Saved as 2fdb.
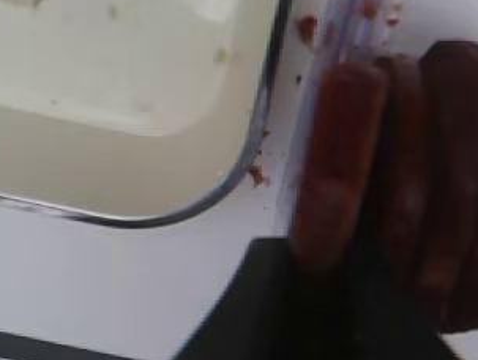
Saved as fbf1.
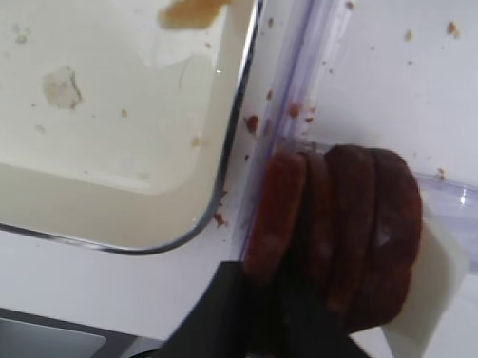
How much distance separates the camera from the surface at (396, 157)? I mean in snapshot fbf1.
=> about 12.7 cm
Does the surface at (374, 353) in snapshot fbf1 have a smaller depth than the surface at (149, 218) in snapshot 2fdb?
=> no
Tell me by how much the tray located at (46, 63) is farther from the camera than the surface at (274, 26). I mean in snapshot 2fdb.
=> about 3.5 cm
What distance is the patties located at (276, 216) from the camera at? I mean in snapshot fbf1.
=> about 10.7 cm
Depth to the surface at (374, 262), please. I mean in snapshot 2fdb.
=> about 11.0 cm
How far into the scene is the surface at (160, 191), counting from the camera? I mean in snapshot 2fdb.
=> about 17.6 cm
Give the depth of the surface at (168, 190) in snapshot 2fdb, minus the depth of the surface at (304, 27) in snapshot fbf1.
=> 3.0 cm
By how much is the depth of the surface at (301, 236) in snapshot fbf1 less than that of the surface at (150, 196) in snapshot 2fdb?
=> 6.5 cm
